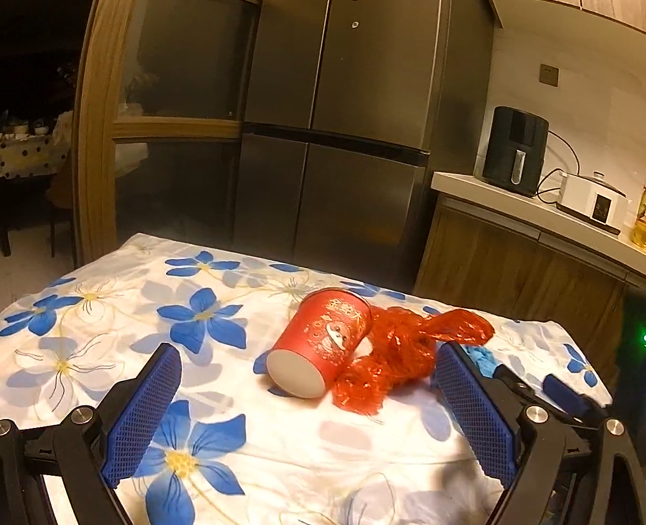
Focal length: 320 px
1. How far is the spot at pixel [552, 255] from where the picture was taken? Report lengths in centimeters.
About 69.7 cm
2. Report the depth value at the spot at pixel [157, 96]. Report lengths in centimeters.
About 90.1 cm
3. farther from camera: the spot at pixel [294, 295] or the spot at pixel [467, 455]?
The spot at pixel [294, 295]
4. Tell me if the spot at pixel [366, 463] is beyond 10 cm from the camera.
Yes
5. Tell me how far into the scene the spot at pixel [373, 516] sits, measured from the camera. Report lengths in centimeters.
About 15.2 cm
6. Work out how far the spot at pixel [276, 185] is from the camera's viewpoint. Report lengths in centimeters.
About 105.9 cm
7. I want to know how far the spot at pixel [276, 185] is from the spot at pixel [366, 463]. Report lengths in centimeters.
About 97.2 cm
